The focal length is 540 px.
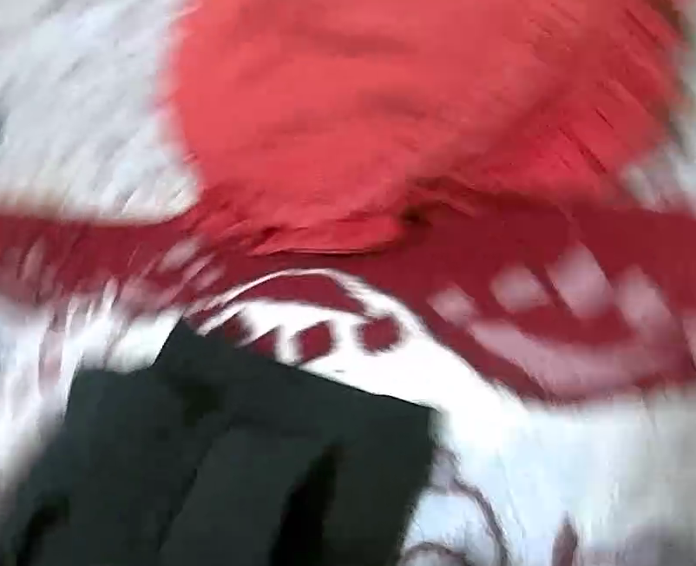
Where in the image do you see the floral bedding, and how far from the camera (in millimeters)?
(73,4), 616 millimeters

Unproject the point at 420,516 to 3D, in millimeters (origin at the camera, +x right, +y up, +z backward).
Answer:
(26, -74, -162)

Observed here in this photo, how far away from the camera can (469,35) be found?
0.914 feet

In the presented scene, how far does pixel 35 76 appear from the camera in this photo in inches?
26.31

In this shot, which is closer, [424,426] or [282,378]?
[424,426]

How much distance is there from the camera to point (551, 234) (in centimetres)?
23.2

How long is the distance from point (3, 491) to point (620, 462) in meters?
0.35

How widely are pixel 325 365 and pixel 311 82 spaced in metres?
0.18

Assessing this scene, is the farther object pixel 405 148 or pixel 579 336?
pixel 405 148

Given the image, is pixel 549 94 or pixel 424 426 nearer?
pixel 424 426

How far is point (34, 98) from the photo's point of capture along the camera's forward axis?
0.69 metres

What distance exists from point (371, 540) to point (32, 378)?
332 millimetres

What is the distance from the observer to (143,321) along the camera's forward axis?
1.051ft

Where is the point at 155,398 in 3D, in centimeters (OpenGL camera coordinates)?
(-8.1, -4.7, -21.2)

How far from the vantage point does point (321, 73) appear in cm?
31.4

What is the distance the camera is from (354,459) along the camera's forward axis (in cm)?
17.6

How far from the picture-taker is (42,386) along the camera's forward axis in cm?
34.3

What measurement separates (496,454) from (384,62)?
0.743ft
